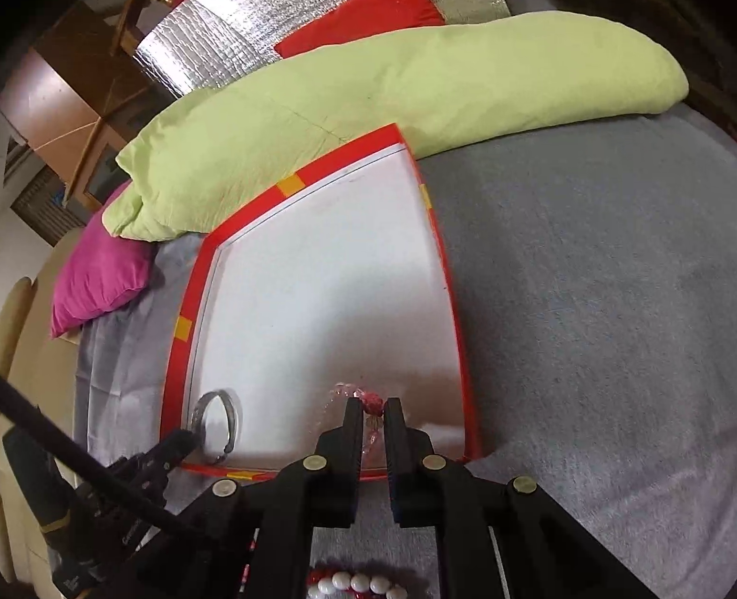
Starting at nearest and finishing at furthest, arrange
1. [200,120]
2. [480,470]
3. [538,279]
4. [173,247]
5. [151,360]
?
[480,470] < [538,279] < [200,120] < [151,360] < [173,247]

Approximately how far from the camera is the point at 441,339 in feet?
0.48

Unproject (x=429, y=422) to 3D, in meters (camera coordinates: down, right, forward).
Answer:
(0.057, 0.029, 0.127)

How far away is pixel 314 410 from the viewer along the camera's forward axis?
0.524ft

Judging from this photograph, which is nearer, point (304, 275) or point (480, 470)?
point (480, 470)

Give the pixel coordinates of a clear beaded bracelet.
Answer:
[372, 404]

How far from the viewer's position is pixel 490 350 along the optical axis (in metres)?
0.13

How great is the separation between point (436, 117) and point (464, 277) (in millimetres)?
163

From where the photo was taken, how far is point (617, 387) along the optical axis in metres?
0.09

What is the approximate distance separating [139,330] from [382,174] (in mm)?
512

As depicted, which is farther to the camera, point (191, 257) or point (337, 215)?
point (191, 257)

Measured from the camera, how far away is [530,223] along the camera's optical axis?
16.2cm

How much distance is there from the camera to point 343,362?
6.57 inches

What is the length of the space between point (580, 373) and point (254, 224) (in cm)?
33.2

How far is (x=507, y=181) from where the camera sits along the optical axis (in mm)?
190

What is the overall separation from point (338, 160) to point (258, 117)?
104 millimetres

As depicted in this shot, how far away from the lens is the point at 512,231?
0.17m

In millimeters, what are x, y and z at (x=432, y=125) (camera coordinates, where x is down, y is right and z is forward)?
(-159, 57, 228)
